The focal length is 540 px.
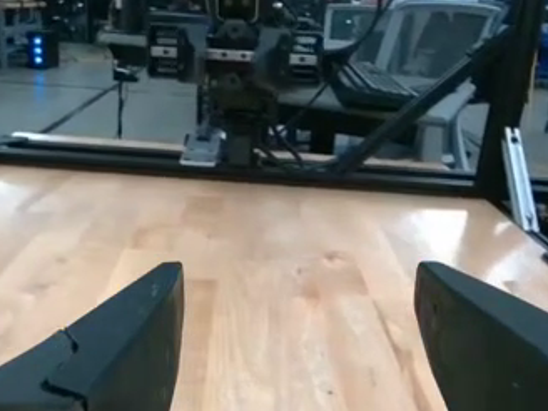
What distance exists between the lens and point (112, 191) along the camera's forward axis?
679 millimetres

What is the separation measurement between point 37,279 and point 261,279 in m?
0.199

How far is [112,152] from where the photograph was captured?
2.576 ft

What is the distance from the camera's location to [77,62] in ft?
19.035

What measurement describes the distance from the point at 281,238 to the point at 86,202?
9.37 inches

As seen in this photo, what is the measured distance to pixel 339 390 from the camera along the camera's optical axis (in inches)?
14.66

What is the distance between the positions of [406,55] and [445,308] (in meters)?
1.933

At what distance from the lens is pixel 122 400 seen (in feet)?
0.236

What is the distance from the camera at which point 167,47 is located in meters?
0.551

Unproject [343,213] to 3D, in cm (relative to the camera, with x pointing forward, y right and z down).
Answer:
(68.7, 8.6, 0.9)

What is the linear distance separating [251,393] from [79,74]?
5.654 metres

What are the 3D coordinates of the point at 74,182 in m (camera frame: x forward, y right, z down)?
(0.692, -0.261, -0.030)

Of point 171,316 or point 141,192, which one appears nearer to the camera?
point 171,316

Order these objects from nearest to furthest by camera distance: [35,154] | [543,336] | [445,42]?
[543,336], [35,154], [445,42]

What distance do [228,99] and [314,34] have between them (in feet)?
0.677

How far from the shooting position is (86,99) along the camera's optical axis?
4.675 meters

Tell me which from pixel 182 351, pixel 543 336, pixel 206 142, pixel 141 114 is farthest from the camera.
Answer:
pixel 141 114

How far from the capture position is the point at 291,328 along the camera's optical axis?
0.437 metres

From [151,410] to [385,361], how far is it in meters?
0.348

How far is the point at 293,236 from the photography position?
604 millimetres

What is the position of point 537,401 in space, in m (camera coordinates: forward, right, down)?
(0.072, 0.034, 0.025)

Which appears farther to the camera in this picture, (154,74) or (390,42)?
(390,42)

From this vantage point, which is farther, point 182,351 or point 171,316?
point 182,351
